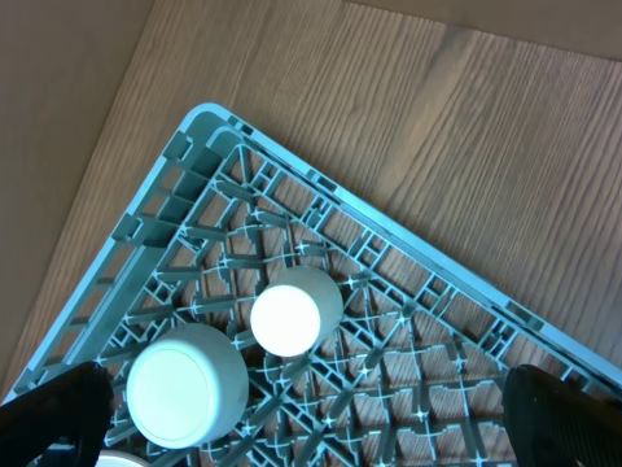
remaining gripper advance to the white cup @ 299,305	0.204 m
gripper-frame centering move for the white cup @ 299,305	0.006 m left, 0.118 m down
